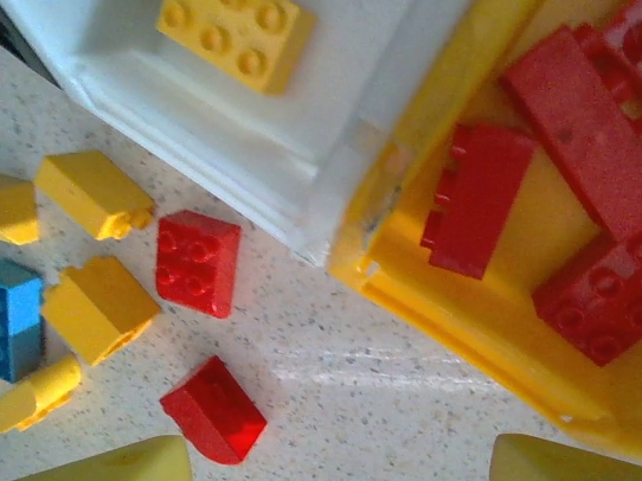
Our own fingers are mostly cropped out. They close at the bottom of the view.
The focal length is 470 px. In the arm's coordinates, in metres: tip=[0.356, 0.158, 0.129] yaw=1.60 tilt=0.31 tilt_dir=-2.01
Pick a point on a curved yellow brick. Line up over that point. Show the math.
Curved yellow brick: pixel (44, 392)
Where the gripper would land: (400, 311)
Offset right in the image ≈ -0.194 m
Offset up in the image ≈ -0.070 m
Image right, in the arm's axes = (cos(yaw), sin(yaw)) = (cos(1.60), sin(1.60)) = (-0.029, 1.000)
Image up, in the arm's axes = (-sin(yaw), cos(yaw)) = (-1.000, -0.029)
Move = offset right × image right + offset up × image up = -0.194 × (-0.029, 1.000) + (-0.070) × (-1.000, -0.029) = (0.076, -0.192) m
Target = tip + move = (0.356, 0.158) + (0.076, -0.192) = (0.432, -0.034) m
Length of the move = √(0.076² + (-0.192)²) = 0.206 m
Lined up before the move (within 0.02 m)? 0.206 ≥ 0.02, so no
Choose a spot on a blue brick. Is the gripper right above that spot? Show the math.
Blue brick: pixel (2, 292)
Where the gripper would land: (400, 311)
Offset right in the image ≈ -0.208 m
Offset up in the image ≈ -0.014 m, ignoring height (the point only appears above the landing spot because of the viewpoint)
Image right, in the arm's axes = (cos(yaw), sin(yaw)) = (cos(1.60), sin(1.60)) = (-0.029, 1.000)
Image up, in the arm's axes = (-sin(yaw), cos(yaw)) = (-1.000, -0.029)
Move = offset right × image right + offset up × image up = -0.208 × (-0.029, 1.000) + (-0.014) × (-1.000, -0.029) = (0.020, -0.208) m
Target = tip + move = (0.356, 0.158) + (0.020, -0.208) = (0.376, -0.050) m
Length of the move = √(0.020² + (-0.208)²) = 0.209 m
Lined up (within 0.02 m)? 0.209 ≥ 0.02, so no
